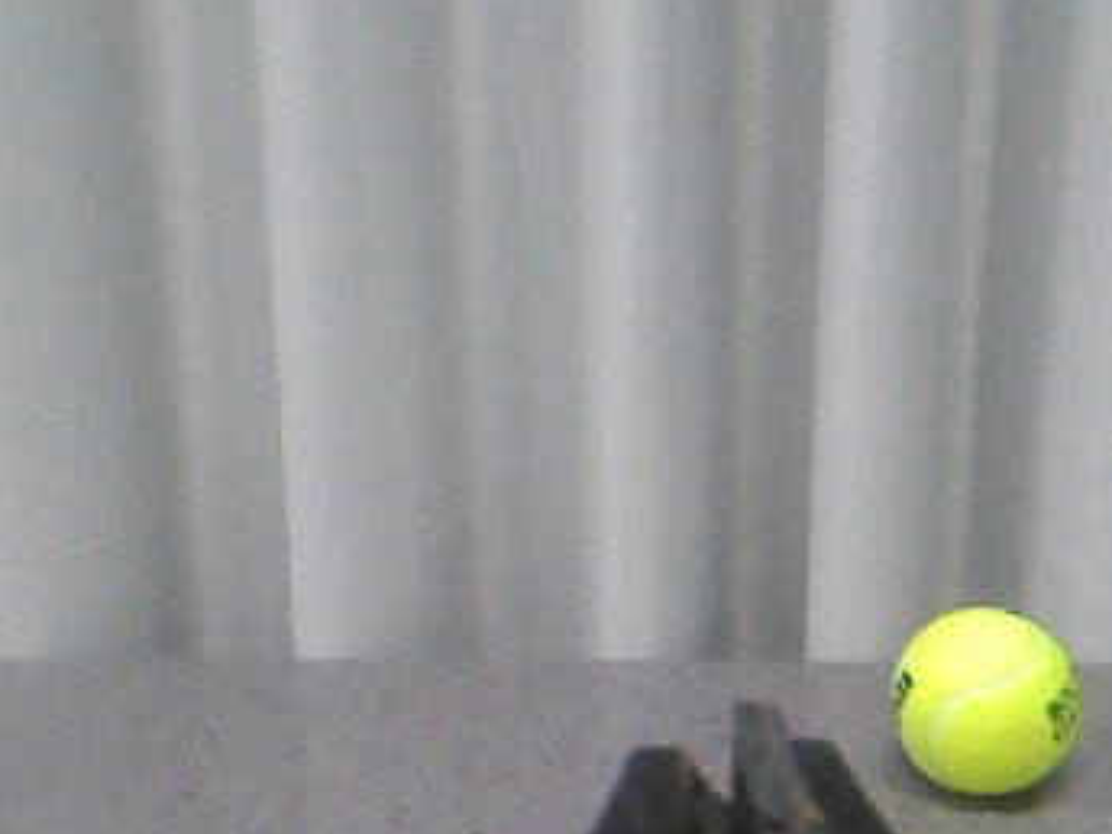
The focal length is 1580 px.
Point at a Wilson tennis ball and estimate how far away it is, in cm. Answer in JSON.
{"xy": [984, 686], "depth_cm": 55.3}
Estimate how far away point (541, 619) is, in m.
0.716
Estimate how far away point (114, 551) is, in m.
0.699
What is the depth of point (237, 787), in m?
0.590
